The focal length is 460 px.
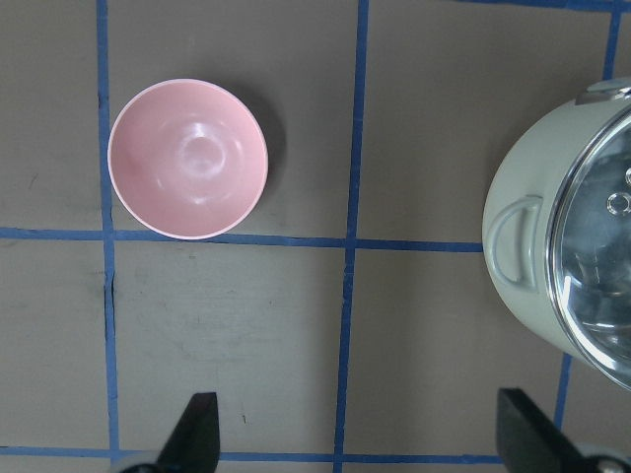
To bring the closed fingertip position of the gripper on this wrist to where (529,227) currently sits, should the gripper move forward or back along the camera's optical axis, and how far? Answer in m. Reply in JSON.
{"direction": "forward", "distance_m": 0.183}

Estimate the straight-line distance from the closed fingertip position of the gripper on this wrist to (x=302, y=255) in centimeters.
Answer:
30.4

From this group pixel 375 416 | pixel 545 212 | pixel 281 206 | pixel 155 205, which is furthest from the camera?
pixel 375 416

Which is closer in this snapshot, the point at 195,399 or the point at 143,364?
the point at 195,399

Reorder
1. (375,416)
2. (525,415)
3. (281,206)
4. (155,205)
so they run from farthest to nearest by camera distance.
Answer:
(375,416) > (281,206) > (155,205) > (525,415)

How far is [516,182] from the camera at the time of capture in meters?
0.381

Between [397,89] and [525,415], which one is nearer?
[525,415]

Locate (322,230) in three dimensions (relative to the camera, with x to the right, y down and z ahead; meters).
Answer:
(0.003, -0.006, 0.457)

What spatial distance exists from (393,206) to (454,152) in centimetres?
7.9

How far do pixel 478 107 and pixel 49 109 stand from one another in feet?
1.348

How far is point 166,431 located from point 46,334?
15.9 cm

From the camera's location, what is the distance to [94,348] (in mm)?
468

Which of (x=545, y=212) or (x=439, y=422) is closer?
(x=545, y=212)

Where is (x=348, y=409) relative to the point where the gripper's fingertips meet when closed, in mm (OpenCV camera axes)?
(19, 127, 327)

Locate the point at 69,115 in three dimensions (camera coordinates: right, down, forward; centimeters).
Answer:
(-23.8, -11.4, 43.3)

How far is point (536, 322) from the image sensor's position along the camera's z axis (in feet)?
1.261

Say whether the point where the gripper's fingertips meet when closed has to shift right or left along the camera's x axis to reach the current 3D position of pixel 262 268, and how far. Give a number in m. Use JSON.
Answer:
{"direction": "left", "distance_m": 0.070}

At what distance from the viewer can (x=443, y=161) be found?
45.0 cm

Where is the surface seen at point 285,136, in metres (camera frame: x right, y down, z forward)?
(-0.033, -0.096, 0.442)

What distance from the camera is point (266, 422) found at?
48.7cm

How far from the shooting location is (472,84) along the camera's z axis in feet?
1.443

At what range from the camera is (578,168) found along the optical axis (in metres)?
0.323

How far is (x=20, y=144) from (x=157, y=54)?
0.158 metres

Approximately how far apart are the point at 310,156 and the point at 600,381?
39.5 centimetres

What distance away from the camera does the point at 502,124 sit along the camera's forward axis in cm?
44.6

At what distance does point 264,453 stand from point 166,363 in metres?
0.145

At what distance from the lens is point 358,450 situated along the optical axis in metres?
0.495
